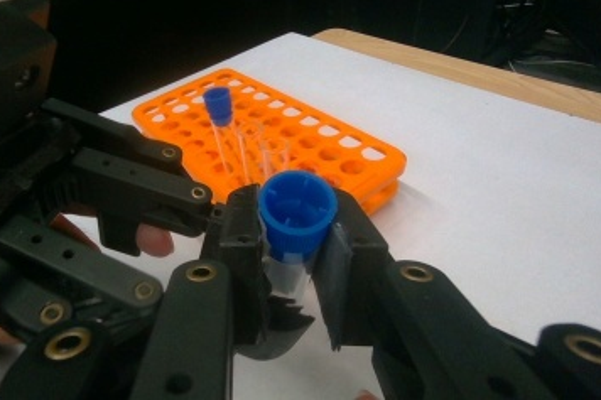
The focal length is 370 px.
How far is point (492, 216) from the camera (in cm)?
26.9
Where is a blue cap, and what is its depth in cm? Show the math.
Position in the image: (218, 97)
Edge pixels: (216, 88), (219, 124)
Apparent size = sqrt((219 - 216)^2 + (124 - 88)^2) = 36 px
Actual size ≈ 2.1 cm
Depth = focal length * actual size / apparent size = 370 * 2.1 / 36 = 21.6 cm
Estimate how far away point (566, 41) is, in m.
1.632
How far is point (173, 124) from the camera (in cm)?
34.5
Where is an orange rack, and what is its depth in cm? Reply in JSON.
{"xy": [335, 151], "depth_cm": 27.7}
